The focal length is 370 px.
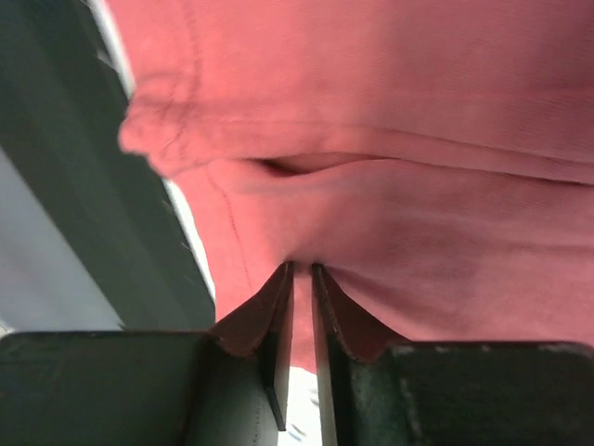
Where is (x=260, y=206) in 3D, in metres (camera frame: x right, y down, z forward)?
(-0.016, -0.008, 0.135)

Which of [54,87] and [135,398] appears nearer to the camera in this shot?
[135,398]

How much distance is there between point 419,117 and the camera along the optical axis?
0.310 ft

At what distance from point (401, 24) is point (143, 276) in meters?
0.203

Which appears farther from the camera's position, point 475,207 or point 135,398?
point 475,207

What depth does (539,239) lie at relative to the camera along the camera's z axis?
9.9 centimetres

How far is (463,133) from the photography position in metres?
0.092

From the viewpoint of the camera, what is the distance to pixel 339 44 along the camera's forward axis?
0.301 ft

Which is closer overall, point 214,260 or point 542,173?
point 542,173

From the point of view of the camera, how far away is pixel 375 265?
131 mm

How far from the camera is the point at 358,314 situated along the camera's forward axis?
92 mm

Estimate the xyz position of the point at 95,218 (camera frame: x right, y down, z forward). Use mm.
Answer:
(-116, -6, 202)

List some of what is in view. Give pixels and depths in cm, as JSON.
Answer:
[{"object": "pink cloth", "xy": [371, 139], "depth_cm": 10.4}]

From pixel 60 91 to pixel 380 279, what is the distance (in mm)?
147

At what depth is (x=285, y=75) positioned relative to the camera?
0.339 feet

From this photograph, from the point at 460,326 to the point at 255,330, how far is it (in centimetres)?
8.7

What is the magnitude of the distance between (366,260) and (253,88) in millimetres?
69

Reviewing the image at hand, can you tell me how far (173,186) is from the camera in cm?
15.7
